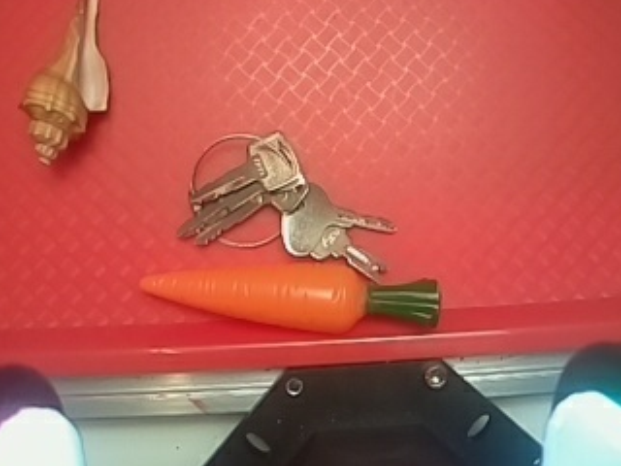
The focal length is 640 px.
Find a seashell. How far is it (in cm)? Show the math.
Pixel: (66, 90)
Edge pixels: (48, 64), (108, 97)
Size in pixels = sqrt((108 - 48)**2 + (97 - 64)**2) = 68 px
True size ~ 2.8 cm
Depth = focal length * true size / size in pixels = 640 * 2.8 / 68 = 26.4 cm
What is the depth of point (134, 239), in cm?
28.6
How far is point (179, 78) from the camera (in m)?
0.293
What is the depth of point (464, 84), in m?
0.291
